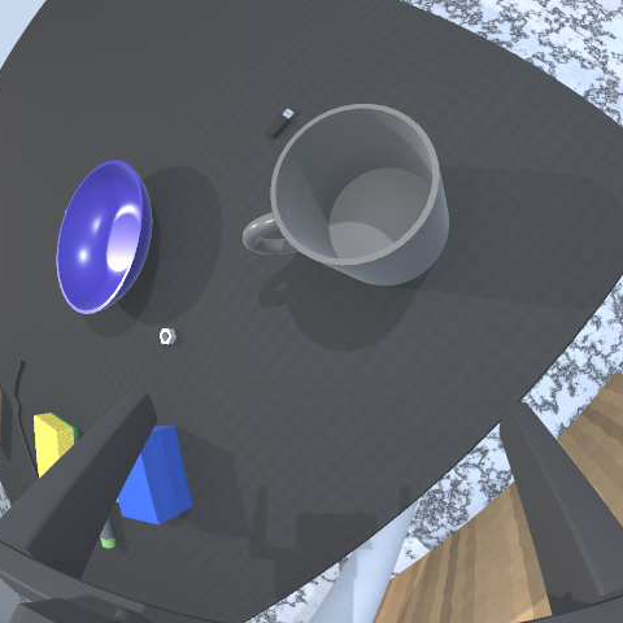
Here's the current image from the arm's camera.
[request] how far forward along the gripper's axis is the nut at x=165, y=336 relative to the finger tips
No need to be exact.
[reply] about 0.19 m
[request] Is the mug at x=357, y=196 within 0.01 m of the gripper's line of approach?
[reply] no
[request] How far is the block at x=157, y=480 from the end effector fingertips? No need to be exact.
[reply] about 0.26 m
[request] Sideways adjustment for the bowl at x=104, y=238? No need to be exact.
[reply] 0.26 m to the left
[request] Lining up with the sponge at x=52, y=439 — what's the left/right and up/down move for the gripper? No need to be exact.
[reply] 0.33 m to the left and 0.20 m down
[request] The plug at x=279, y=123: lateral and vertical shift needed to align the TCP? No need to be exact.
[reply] 0.06 m to the left and 0.08 m up
